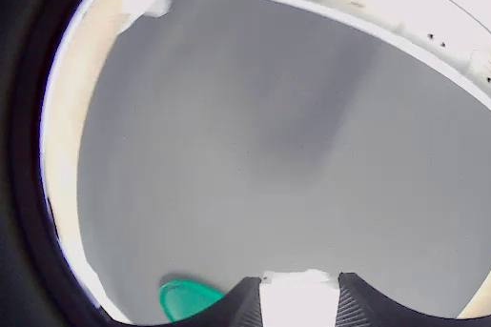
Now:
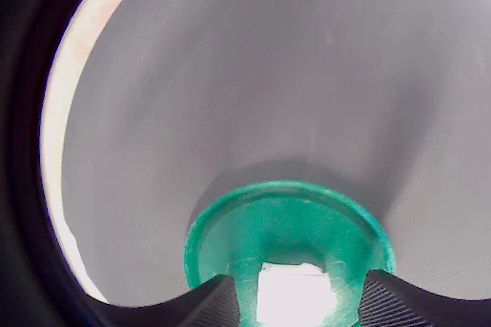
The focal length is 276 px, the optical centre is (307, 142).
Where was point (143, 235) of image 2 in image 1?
[134, 286]
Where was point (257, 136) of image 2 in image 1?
[165, 260]
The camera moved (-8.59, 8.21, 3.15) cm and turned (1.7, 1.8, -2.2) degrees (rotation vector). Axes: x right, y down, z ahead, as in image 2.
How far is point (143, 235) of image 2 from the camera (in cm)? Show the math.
Same point in image 1: (134, 286)
Lens distortion: too large to triangulate
Depth ≈ 9.5 cm
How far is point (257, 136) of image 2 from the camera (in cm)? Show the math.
Same point in image 1: (165, 260)
Lens distortion: too large to triangulate
Depth ≈ 9.9 cm
